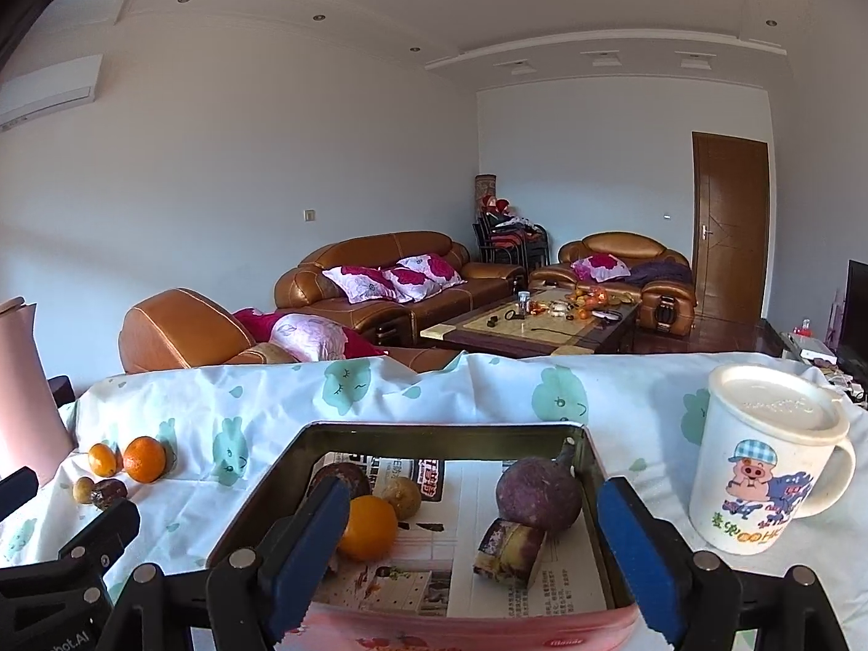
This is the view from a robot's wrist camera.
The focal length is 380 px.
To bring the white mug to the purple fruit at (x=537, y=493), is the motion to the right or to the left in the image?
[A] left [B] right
[A]
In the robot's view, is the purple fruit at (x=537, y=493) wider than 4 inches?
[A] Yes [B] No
[B]
